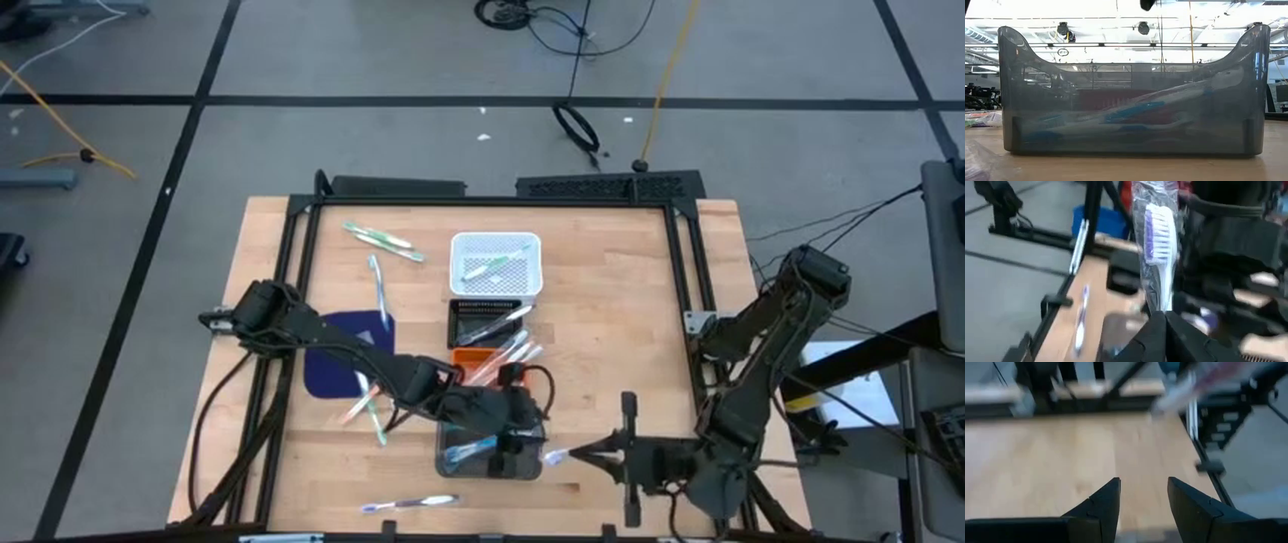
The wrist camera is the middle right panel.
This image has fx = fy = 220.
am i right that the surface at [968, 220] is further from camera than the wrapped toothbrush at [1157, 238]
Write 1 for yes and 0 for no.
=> 1
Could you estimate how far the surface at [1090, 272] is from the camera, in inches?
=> 24.7 in
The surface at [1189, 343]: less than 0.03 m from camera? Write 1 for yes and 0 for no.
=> 0
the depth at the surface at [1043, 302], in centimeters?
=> 48.5 cm
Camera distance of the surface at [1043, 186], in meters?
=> 3.924 m
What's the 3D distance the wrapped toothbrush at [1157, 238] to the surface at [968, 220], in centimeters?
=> 292.3 cm
